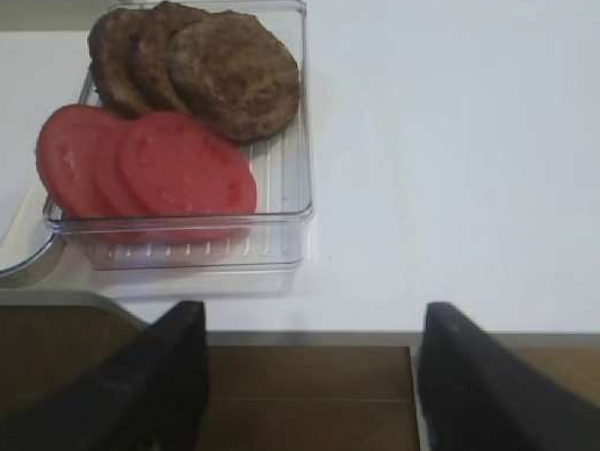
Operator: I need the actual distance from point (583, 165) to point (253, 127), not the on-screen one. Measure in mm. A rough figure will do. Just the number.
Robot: 213
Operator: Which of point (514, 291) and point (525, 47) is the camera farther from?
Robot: point (525, 47)
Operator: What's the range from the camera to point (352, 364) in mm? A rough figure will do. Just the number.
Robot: 1100
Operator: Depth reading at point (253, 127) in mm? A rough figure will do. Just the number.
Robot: 353
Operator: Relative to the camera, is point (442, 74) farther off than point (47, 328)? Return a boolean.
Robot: false
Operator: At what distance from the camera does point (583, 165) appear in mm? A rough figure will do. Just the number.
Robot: 363
